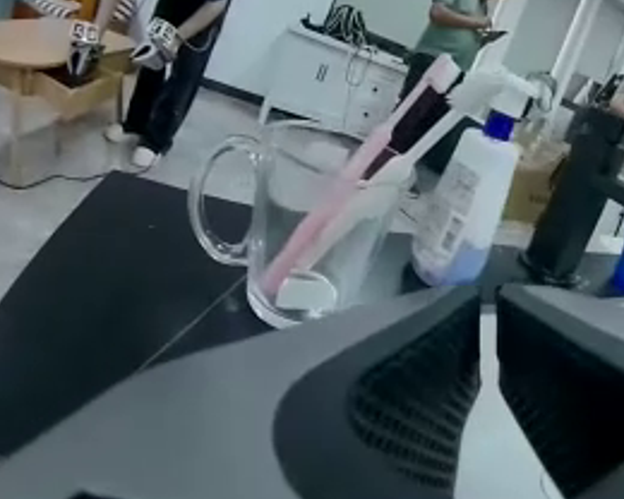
Compute the depth of point [279, 61] in camera coordinates.
2.60 metres
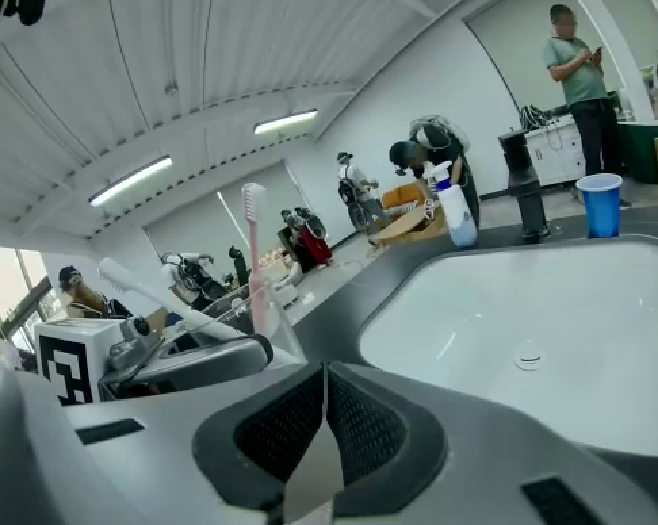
Compute the depth of point [404, 233] in camera coordinates.
1.87 metres
